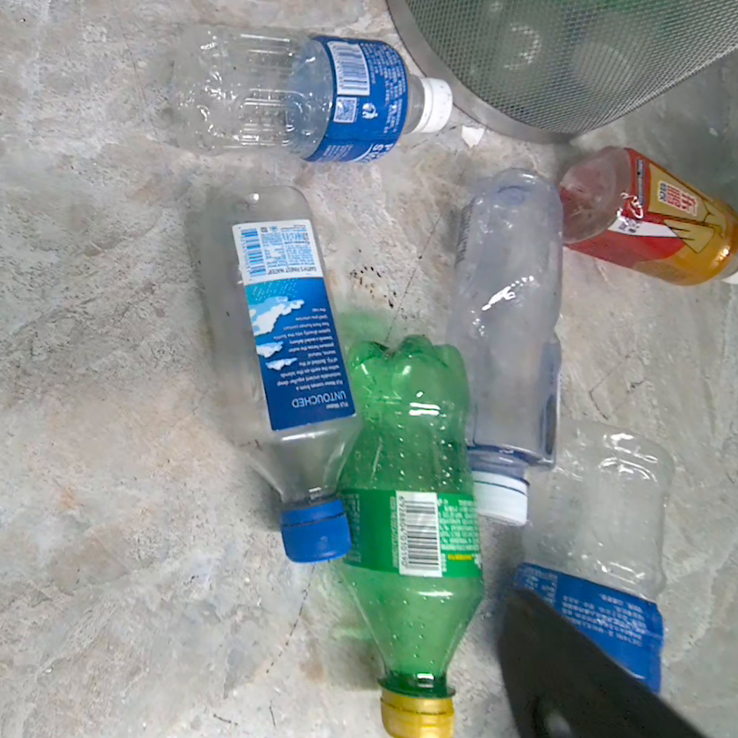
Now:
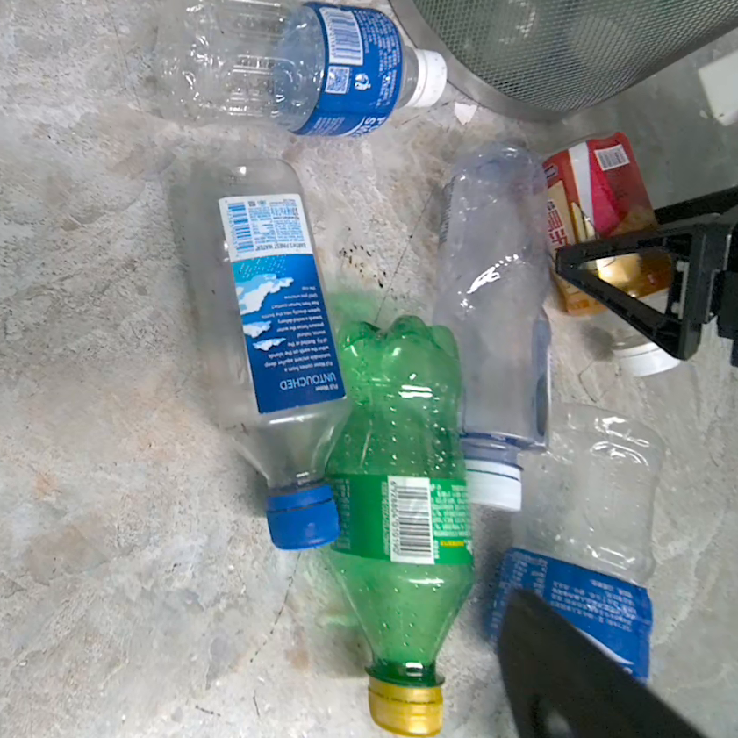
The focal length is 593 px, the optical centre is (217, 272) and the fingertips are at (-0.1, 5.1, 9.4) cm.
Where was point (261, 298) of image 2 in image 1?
[273, 319]
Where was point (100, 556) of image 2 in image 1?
[121, 568]
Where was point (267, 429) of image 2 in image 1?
[280, 445]
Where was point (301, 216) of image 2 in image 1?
[311, 240]
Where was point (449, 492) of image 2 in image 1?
[456, 507]
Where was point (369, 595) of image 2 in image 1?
[380, 608]
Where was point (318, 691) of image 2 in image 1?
[332, 703]
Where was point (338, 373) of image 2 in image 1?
[348, 391]
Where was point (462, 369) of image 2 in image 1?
[472, 386]
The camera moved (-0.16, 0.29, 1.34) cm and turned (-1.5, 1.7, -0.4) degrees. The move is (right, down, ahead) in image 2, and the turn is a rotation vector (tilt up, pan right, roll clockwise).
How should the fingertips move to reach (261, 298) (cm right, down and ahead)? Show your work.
In image 1: (273, 319)
Lens distortion: small
With the camera's turn undone = (273, 319) rotated by (1.5, -1.7, 0.4) degrees = (255, 304)
Parallax in x = 255 − 261 = -6 px, too small to triangulate
Depth by eye ≈ 25.4 cm
Right of the camera = (x − centre x) × depth ÷ focal length = (261 − 217) × 25.4 ÷ 593 = 1.9 cm
Down from the camera = (y − centre y) × depth ÷ focal length = (298 − 272) × 25.4 ÷ 593 = 1.1 cm
Offset = (right, down, depth) − fingertips = (1.9, 1.1, 25.4) − (-0.1, 5.1, 9.4) = (2.0, -4.0, 16.0) cm
Would the fingertips close on that exact spot? no
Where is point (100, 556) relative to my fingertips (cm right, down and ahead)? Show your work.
In image 1: (121, 568)
Lens distortion: small
With the camera's turn undone = (121, 568) rotated by (1.5, -1.7, 0.4) degrees = (102, 550)
Parallax in y = 550 − 556 = -6 px, too small to triangulate
Depth by eye ≈ 25.7 cm
Right of the camera ≈ -5.1 cm
Down from the camera ≈ 11.5 cm
Offset = (right, down, depth) − fingertips = (-5.1, 11.5, 25.7) − (-0.1, 5.1, 9.4) = (-5.0, 6.4, 16.3) cm
Would the fingertips close on that exact spot? no
